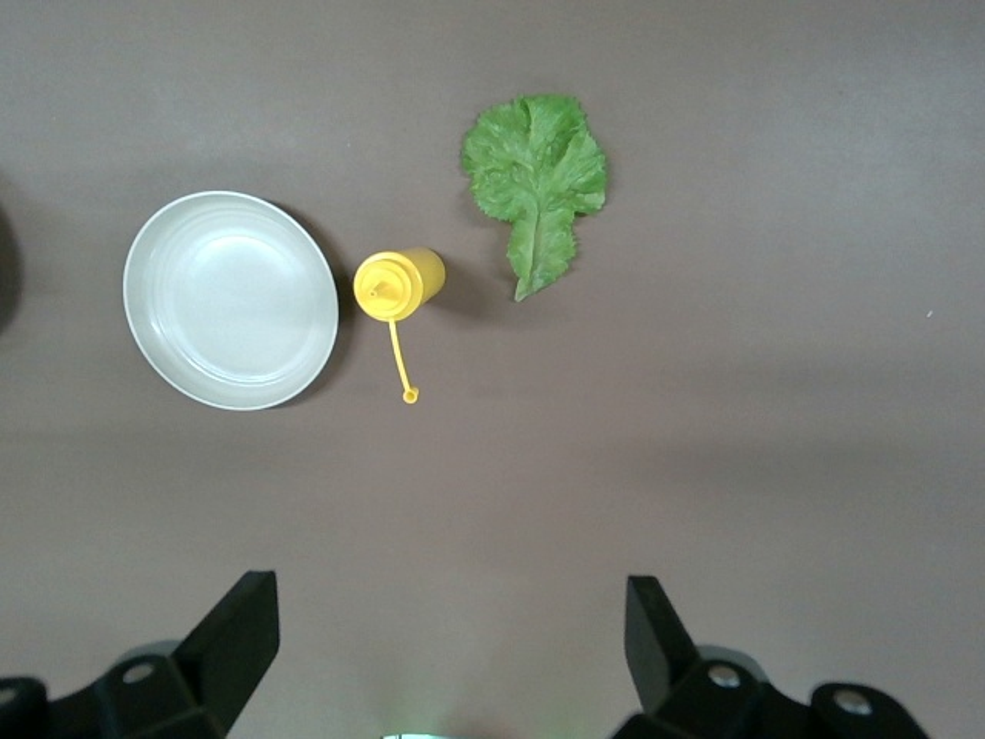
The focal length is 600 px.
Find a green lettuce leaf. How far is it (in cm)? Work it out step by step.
Pixel: (531, 157)
Edges: (508, 103), (571, 256)
Size in the image = sqrt((571 - 508)^2 + (256 - 103)^2) = 165 px
Physical size ≈ 13.7 cm
Depth = focal length * physical size / size in the image = 600 * 13.7 / 165 = 49.8 cm
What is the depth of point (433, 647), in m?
0.63
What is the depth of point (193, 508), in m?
0.61
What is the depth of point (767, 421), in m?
0.55
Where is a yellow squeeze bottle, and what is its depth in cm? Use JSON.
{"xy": [394, 284], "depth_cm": 39.1}
